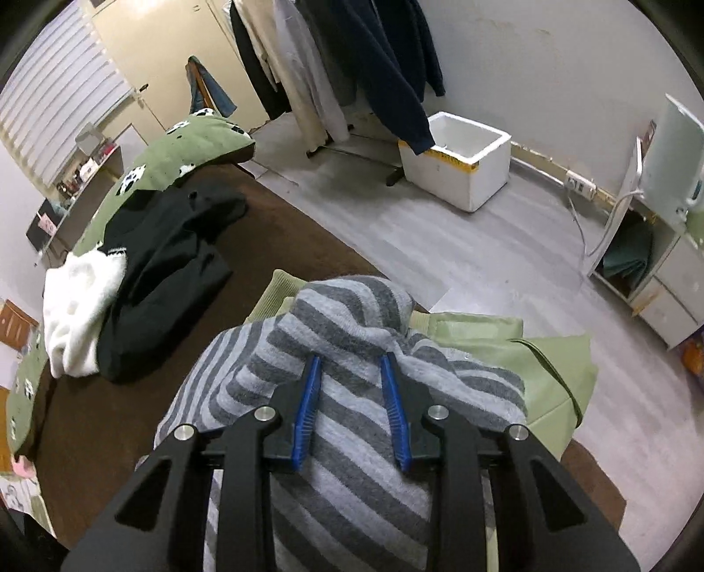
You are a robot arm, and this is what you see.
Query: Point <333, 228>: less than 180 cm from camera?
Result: Yes
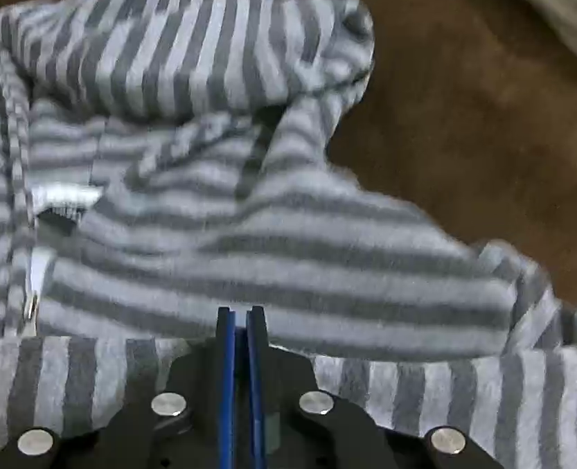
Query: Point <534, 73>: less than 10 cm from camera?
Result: No
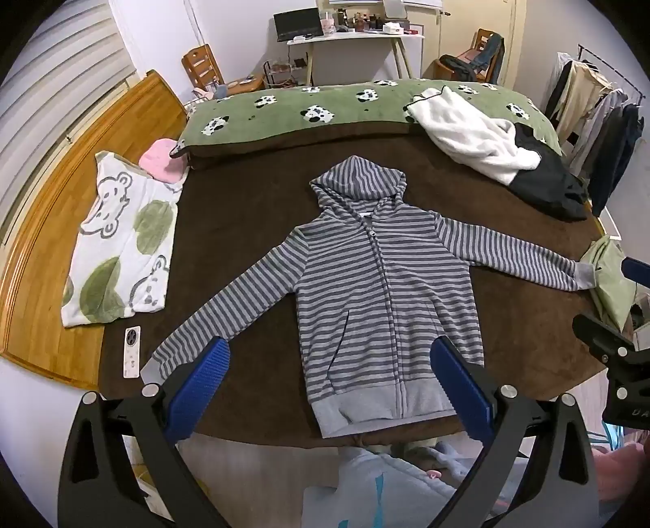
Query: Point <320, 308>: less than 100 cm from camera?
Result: Yes
